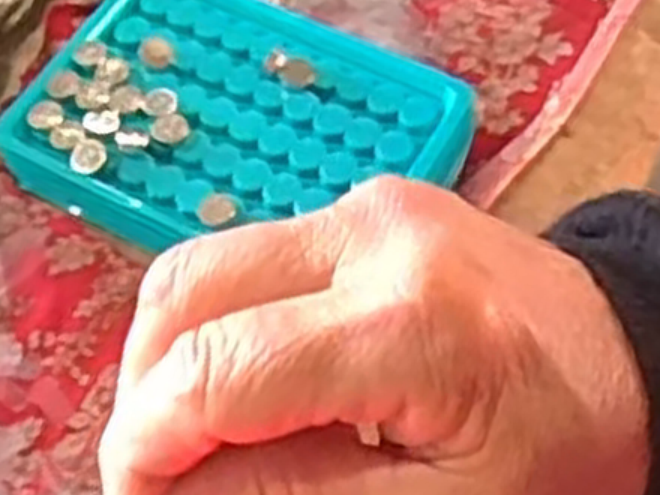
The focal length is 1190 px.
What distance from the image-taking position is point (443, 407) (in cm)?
22.1

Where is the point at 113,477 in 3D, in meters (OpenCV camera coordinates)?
(-0.044, 0.046, 0.241)

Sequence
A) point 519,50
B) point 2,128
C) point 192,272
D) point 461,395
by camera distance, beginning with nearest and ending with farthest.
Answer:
point 461,395
point 192,272
point 2,128
point 519,50

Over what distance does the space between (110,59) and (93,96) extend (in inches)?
0.65

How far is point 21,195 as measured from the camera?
16.02 inches

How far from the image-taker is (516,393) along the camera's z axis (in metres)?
0.22

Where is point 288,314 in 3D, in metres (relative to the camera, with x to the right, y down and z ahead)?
(-0.008, 0.013, 0.227)

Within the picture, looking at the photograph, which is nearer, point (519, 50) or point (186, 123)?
point (186, 123)

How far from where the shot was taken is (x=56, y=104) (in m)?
0.39

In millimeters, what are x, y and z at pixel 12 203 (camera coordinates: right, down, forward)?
(-109, -15, 406)

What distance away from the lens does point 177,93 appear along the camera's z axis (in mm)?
395

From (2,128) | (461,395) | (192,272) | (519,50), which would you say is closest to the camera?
(461,395)

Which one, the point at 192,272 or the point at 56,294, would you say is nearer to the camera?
the point at 192,272

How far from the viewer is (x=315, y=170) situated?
0.38 meters

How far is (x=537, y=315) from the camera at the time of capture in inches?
9.13

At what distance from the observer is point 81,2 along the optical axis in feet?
1.45

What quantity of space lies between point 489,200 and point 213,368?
0.635 ft

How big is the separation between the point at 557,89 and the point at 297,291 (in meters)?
0.22

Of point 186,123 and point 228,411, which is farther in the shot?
point 186,123

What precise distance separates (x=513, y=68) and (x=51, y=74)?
16.6 cm

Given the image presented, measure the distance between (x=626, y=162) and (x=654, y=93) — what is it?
3.3 cm

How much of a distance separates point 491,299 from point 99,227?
0.21m

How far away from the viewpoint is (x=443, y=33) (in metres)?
0.45
